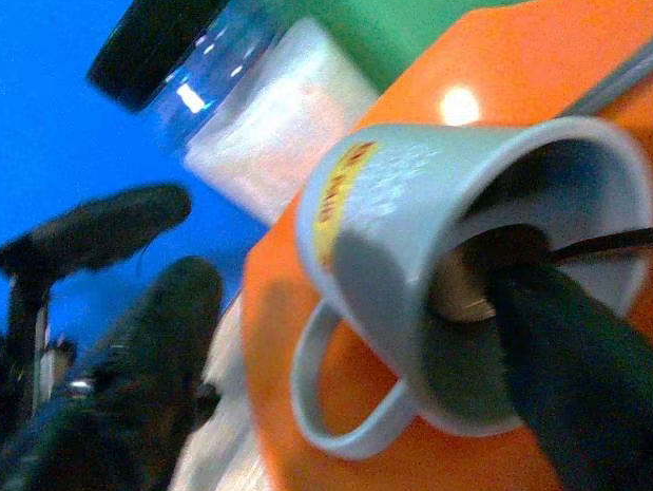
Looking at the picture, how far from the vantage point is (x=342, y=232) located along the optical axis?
0.122 metres

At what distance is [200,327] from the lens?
0.270 ft

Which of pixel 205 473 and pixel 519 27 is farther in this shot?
pixel 205 473

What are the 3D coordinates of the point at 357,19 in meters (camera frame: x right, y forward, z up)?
(0.016, 0.224, 0.119)

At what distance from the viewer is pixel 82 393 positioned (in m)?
0.057

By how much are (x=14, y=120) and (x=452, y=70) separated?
246 millimetres

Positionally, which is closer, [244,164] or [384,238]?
[384,238]

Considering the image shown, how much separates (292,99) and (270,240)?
7.1 centimetres

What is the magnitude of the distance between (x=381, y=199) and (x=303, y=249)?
1.74 inches

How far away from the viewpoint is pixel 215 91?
0.210 meters

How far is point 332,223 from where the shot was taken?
0.128 metres

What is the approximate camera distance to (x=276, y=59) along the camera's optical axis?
0.201 meters

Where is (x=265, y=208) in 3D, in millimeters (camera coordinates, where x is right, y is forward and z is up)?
(-36, 254, 22)

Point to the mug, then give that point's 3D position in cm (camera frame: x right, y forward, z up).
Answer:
(413, 221), at (1.9, 9.6, 0.5)

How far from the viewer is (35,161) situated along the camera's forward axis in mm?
257

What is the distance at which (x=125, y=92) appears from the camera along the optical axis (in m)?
0.211

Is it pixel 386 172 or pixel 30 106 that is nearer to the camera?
pixel 386 172

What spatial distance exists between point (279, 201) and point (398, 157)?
0.140 metres
